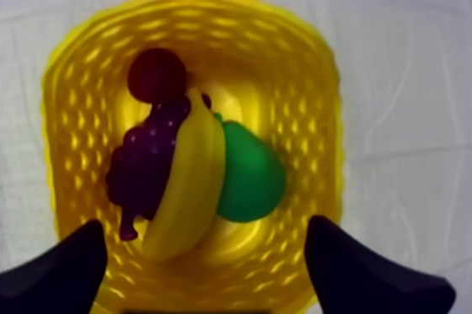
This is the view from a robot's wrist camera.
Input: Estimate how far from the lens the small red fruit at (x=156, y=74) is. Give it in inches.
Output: ~9.1 inches
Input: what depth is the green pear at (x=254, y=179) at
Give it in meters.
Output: ~0.239 meters
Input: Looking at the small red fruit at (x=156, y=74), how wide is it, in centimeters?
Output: ~4.6 centimeters
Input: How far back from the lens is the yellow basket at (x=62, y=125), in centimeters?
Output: ~18.8 centimeters
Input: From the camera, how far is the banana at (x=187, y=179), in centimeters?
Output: ~21.0 centimeters
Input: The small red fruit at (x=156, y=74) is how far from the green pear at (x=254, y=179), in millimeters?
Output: ~106 millimeters
